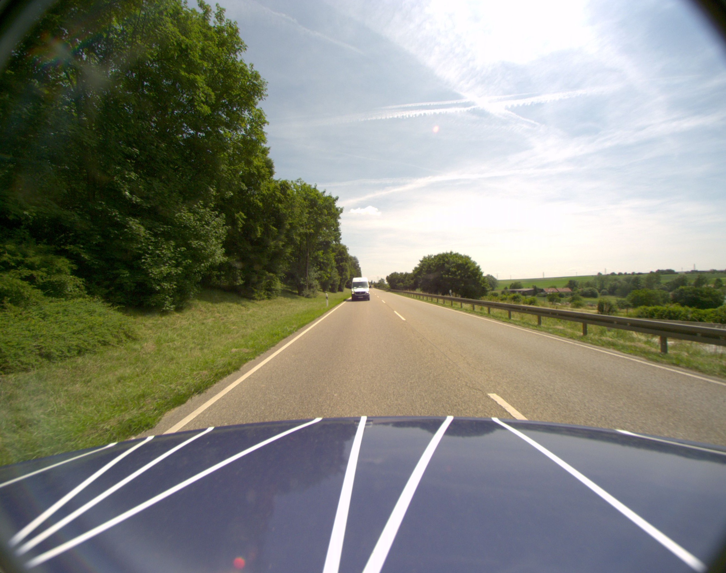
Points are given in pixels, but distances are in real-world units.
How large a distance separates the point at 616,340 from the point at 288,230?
913 inches

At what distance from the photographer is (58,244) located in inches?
553

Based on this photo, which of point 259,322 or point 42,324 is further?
point 259,322

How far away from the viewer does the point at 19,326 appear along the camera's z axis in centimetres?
592

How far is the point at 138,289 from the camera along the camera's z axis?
10786mm

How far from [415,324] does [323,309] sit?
9.06 metres

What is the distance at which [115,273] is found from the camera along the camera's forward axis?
976 centimetres

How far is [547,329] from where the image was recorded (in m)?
10.2

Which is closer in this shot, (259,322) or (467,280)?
(259,322)

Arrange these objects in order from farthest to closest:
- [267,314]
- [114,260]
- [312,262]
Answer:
[312,262] > [267,314] > [114,260]

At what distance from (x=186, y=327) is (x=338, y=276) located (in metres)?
52.8

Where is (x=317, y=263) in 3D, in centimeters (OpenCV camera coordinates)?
(-776, -420, 4201)

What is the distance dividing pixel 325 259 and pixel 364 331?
35.9m

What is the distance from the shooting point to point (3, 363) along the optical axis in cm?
478

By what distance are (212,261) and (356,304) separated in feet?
38.3

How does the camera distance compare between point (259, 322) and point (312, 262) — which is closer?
point (259, 322)

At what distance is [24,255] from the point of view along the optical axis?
697cm

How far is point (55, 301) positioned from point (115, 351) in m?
2.59

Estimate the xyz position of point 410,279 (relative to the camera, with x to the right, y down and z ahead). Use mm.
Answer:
(12685, -2835, 69665)

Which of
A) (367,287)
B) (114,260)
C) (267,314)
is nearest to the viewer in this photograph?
(114,260)

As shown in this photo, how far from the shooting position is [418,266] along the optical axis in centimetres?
7574

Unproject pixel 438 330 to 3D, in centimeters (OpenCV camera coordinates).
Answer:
(275, 153, 946)

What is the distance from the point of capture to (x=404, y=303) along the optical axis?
23.4m
